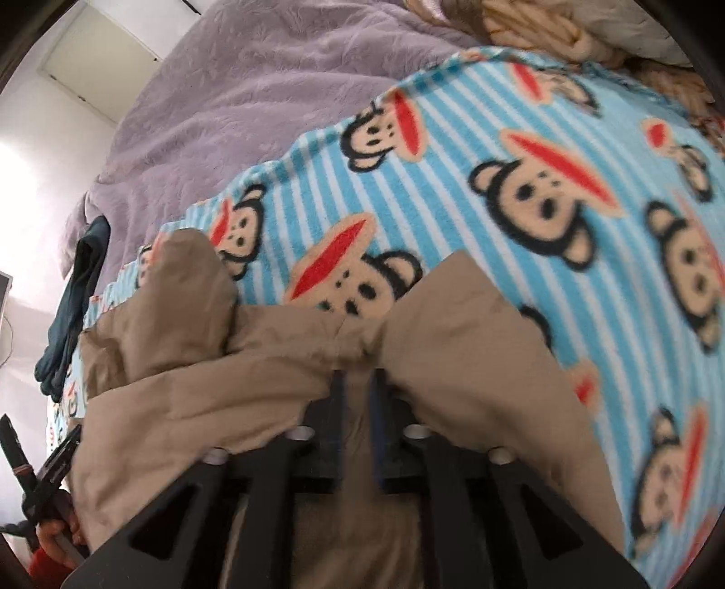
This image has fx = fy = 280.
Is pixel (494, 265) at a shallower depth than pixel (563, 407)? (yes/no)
No
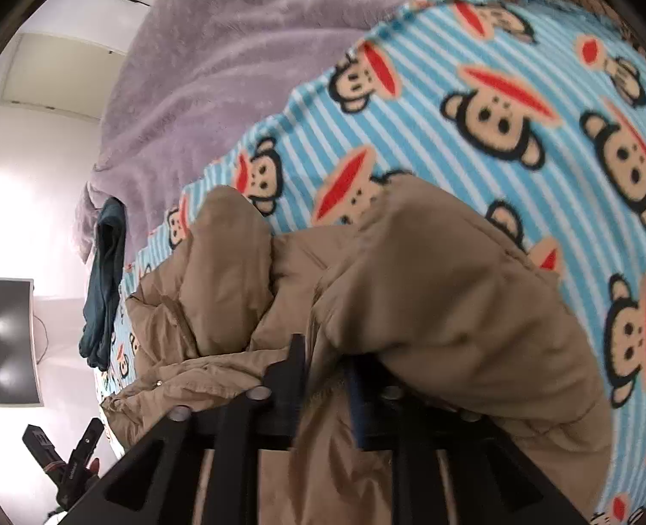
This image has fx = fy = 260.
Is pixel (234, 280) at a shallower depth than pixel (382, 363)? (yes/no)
No
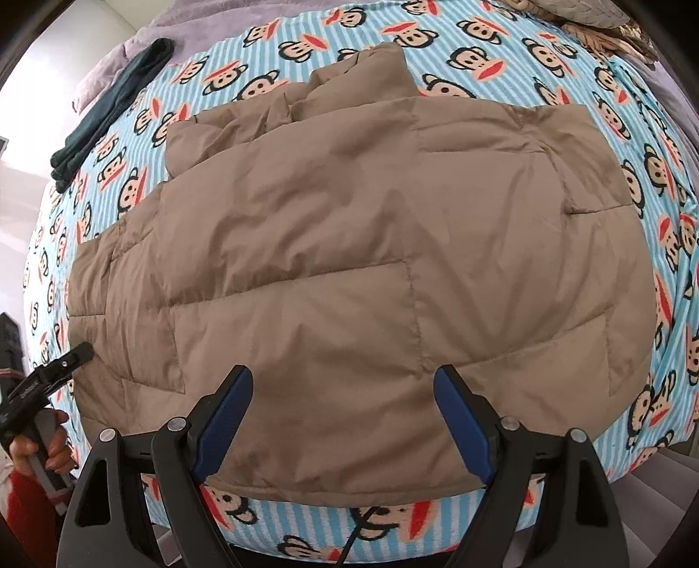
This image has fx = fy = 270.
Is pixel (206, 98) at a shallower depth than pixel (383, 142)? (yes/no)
No
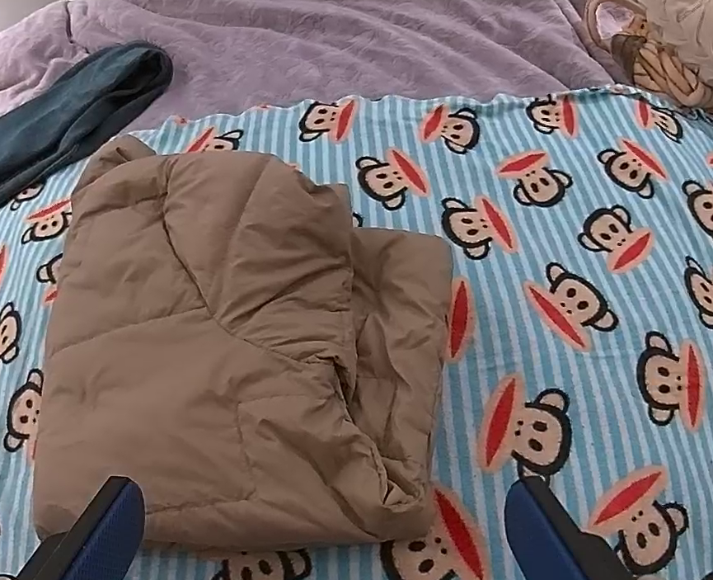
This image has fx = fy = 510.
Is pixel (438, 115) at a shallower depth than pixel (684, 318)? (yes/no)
No
